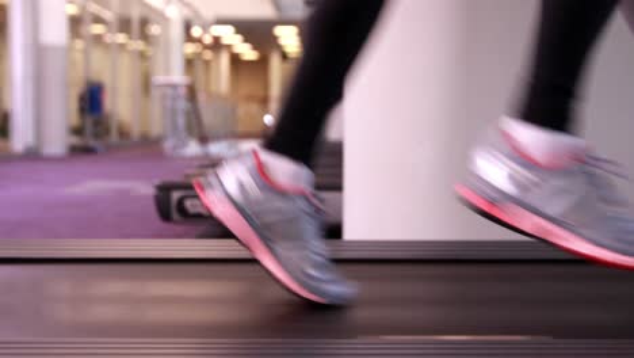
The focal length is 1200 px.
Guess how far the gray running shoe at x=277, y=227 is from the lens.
1.68 m

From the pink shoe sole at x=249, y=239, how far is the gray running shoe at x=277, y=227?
0.04 m

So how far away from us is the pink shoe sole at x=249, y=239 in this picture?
1.69 m

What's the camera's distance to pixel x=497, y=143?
1.67 m

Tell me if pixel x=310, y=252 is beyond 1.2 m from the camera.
yes

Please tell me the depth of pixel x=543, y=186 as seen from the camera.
1.61 m

